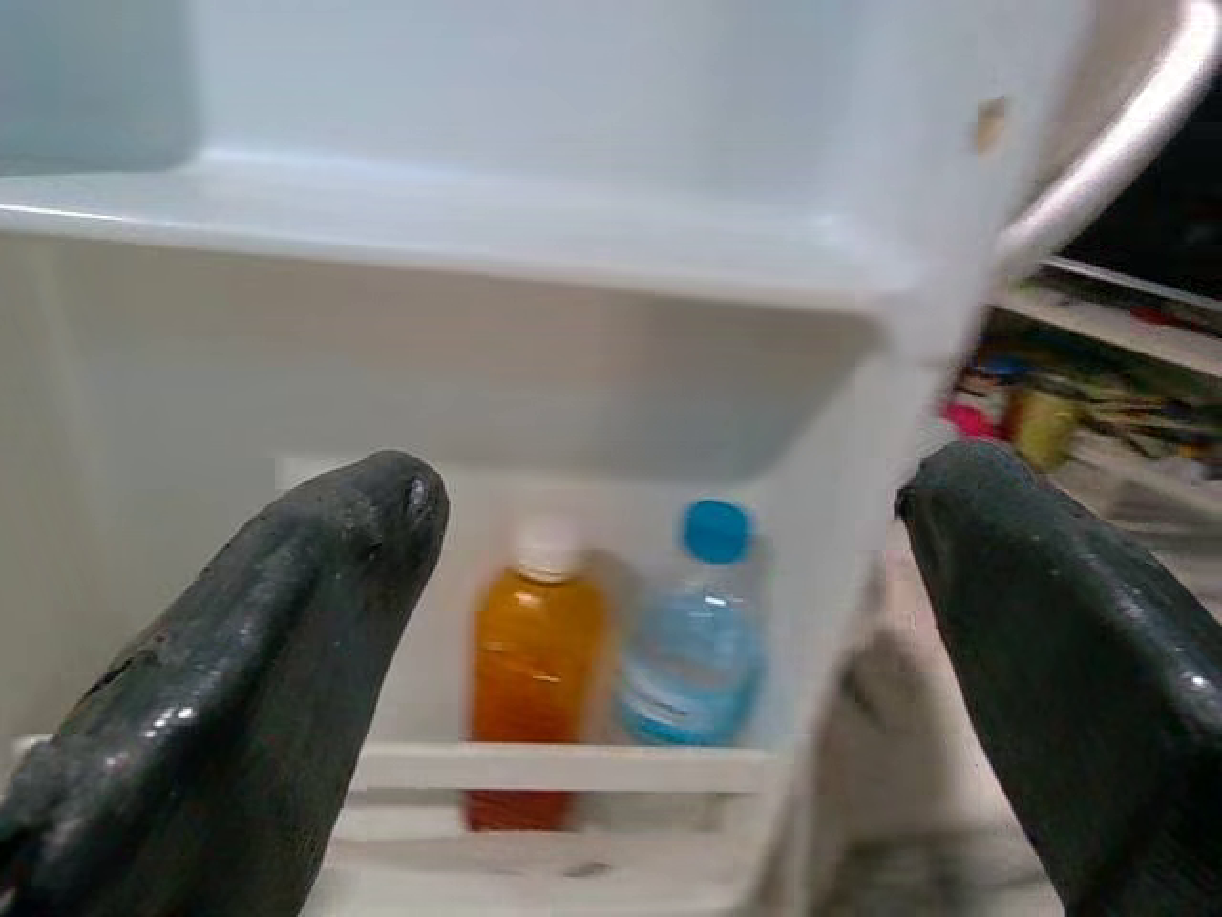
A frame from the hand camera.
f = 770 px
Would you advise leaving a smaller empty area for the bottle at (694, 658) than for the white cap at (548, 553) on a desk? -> no
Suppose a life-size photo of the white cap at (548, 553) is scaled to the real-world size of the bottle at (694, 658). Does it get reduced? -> no
